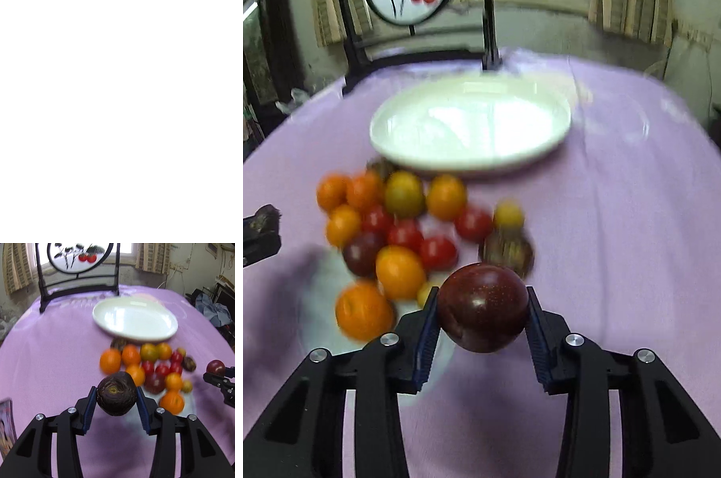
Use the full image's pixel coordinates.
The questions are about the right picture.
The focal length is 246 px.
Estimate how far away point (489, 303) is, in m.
0.094
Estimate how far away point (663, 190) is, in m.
0.226
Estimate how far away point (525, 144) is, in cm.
27.3
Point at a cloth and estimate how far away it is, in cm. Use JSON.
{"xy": [322, 319], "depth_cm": 16.9}
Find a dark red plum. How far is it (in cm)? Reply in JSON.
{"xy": [483, 303], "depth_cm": 9.4}
